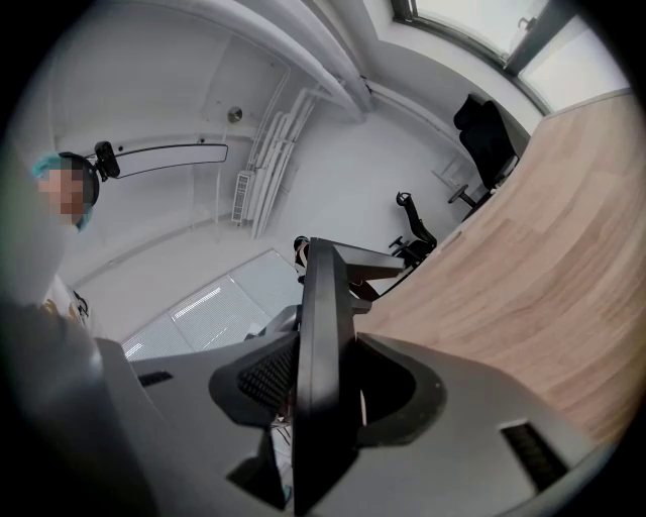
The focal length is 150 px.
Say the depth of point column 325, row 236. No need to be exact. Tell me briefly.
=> Depth: 2.7 m.
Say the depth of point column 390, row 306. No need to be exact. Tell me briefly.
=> Depth: 0.6 m.
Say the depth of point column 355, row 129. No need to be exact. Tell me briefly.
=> Depth: 1.8 m.
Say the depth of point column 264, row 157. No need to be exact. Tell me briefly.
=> Depth: 2.1 m.
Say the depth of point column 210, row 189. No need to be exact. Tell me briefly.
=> Depth: 2.1 m.
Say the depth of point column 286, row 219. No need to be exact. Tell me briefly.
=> Depth: 3.0 m.
